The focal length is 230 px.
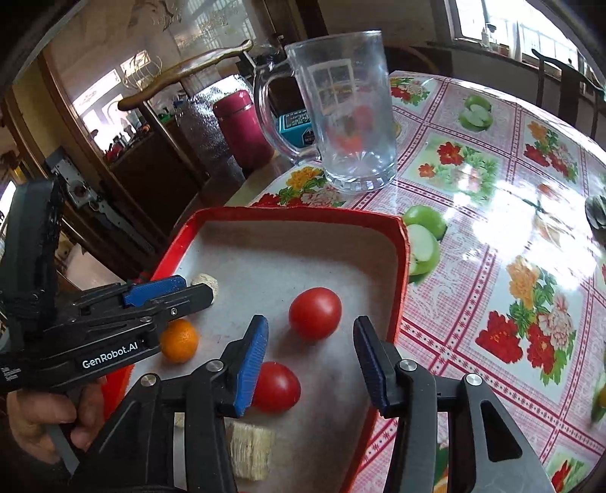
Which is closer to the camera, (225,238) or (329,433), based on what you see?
(329,433)

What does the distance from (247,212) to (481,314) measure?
206 mm

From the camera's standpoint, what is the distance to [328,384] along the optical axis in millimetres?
128

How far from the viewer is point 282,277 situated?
0.595ft

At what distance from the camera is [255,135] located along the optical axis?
0.326 meters

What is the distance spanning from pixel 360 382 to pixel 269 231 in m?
0.143

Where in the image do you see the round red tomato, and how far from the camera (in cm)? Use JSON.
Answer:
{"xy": [315, 313], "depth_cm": 13.0}

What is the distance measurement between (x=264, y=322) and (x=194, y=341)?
0.080 metres

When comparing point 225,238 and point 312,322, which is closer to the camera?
point 312,322

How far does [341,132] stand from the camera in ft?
0.586

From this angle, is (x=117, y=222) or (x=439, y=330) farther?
(x=117, y=222)

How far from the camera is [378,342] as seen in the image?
0.094 m

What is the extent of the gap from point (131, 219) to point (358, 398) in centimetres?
118.3

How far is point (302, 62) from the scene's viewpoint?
0.133m

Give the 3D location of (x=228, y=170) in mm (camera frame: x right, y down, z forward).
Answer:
(-153, -174, 405)

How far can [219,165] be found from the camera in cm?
56.2

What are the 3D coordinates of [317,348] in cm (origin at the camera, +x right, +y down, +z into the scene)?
(0.6, 5.6, 14.3)

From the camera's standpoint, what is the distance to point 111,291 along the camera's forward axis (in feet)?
0.445
